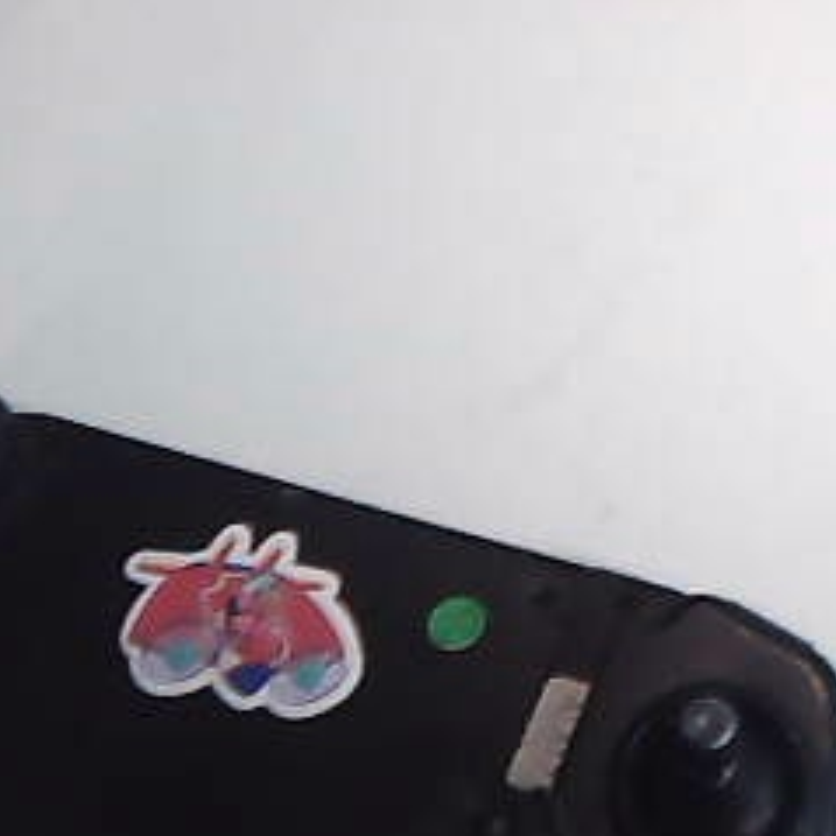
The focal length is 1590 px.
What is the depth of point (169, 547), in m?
0.29
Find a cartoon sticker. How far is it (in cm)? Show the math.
Location: (239, 620)
Edge pixels: (135, 602), (356, 636)
Apparent size = √((356 - 135)² + (636 - 602)²) = 224 px
True size ≈ 4.1 cm
Distance = focal length × true size / apparent size = 1590 × 4.1 / 224 = 29.1 cm
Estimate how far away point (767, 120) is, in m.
0.36
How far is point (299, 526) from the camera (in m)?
0.29
